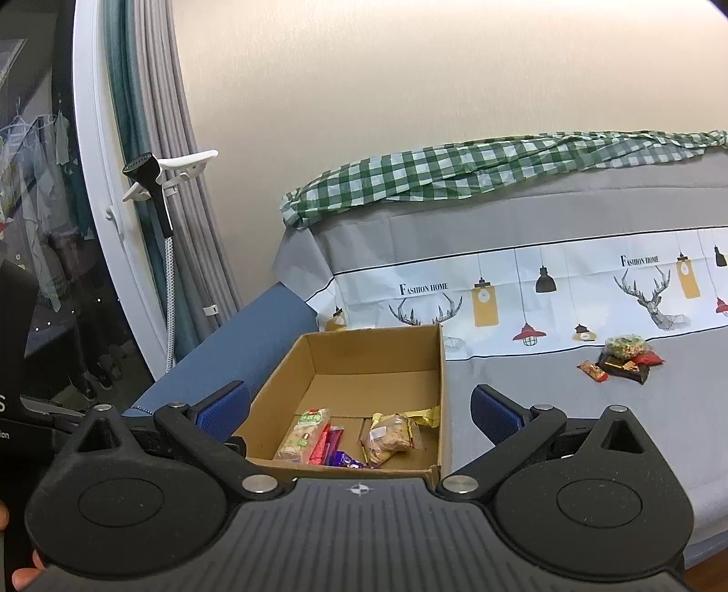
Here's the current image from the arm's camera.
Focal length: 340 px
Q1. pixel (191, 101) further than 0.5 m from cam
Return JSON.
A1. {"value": true}

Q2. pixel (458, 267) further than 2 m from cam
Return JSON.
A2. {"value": false}

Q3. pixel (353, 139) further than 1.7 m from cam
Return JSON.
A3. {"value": false}

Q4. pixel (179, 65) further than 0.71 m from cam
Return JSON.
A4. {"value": true}

